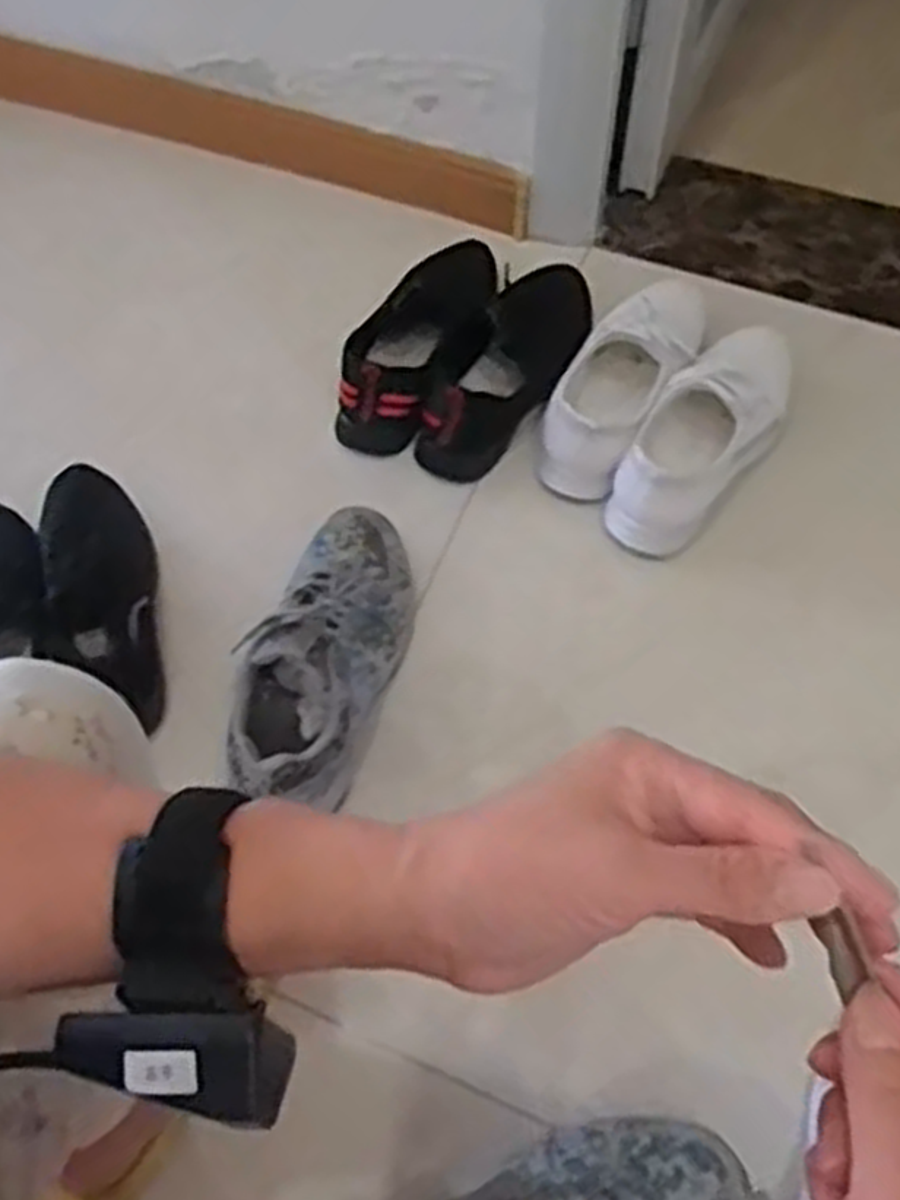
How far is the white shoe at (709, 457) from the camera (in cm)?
99.0
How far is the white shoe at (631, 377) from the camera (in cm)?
103.1
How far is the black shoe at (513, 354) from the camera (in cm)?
105.6
